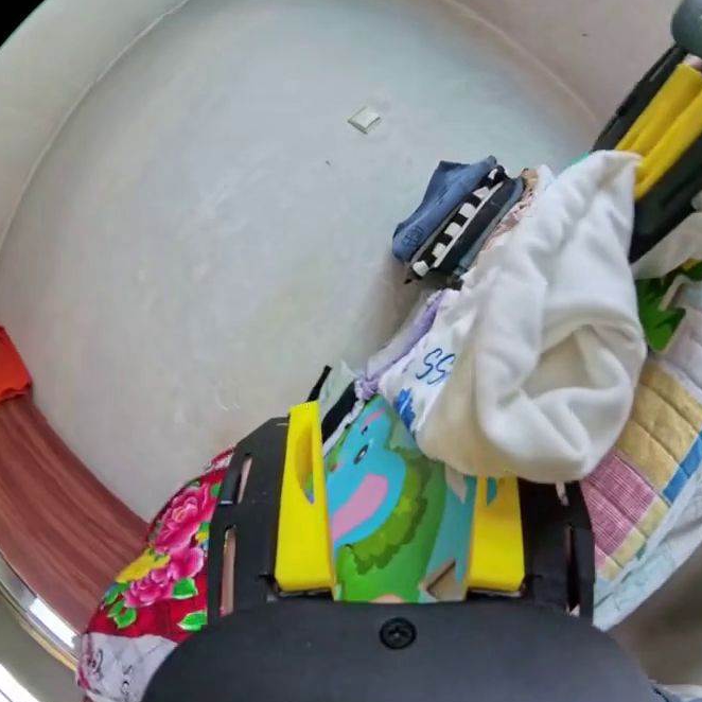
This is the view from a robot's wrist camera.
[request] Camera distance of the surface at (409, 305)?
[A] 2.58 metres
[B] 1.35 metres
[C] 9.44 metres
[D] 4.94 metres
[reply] B
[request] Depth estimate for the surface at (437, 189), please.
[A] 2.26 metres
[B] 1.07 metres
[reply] B
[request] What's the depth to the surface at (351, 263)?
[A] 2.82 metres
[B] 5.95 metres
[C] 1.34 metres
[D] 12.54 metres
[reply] C
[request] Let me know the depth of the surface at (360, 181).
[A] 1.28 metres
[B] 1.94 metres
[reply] A
